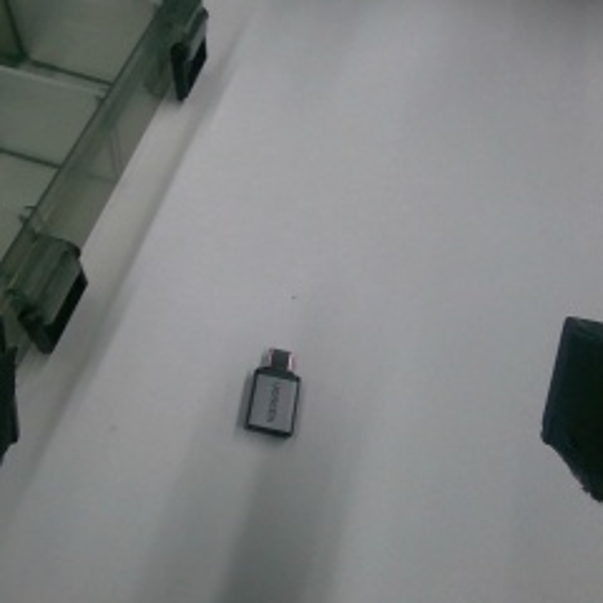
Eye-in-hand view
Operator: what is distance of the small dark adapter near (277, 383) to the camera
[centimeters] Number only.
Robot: 16.7
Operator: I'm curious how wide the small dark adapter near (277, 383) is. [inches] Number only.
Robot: 0.6
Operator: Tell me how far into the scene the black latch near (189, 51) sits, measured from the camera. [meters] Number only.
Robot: 0.206
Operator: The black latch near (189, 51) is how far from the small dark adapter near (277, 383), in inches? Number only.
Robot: 5.1
